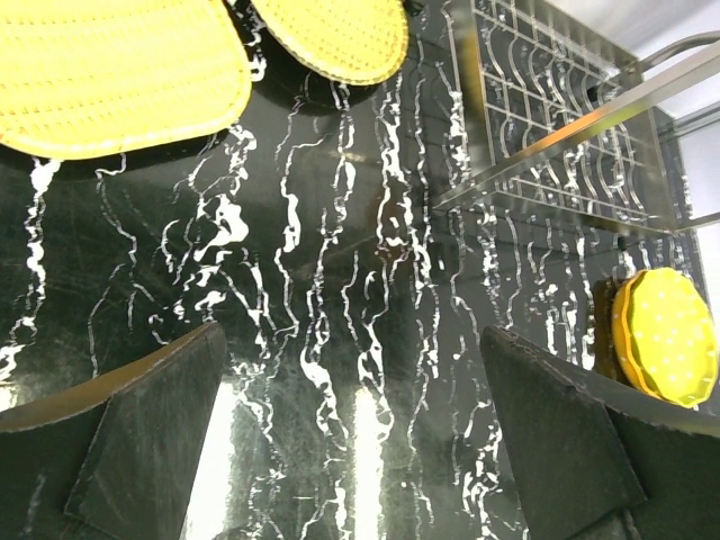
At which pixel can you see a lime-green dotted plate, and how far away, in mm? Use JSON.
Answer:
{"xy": [669, 338], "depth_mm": 627}

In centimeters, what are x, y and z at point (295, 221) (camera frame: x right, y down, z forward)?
(-5.8, -4.6, 38.2)

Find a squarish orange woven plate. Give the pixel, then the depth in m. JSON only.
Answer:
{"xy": [113, 68], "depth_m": 0.317}

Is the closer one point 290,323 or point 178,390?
point 178,390

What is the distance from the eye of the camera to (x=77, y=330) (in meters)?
0.281

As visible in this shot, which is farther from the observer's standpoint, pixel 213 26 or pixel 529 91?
pixel 529 91

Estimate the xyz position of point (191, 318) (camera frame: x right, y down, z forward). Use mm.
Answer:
(-124, 33, 320)

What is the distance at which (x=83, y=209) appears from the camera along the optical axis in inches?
11.70

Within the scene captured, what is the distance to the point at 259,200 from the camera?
368mm

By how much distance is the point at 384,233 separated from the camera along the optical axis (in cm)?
43.0

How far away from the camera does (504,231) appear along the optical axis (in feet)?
1.727

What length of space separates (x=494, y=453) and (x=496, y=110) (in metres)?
0.416

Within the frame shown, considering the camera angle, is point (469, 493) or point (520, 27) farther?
point (520, 27)

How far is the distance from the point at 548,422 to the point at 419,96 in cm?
46.4

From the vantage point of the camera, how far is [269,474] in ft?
1.071

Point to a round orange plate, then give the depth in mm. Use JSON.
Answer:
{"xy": [338, 34], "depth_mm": 422}

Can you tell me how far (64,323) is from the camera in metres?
0.278

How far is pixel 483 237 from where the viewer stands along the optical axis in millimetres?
505

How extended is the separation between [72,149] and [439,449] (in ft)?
1.251

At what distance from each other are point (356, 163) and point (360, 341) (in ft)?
0.565
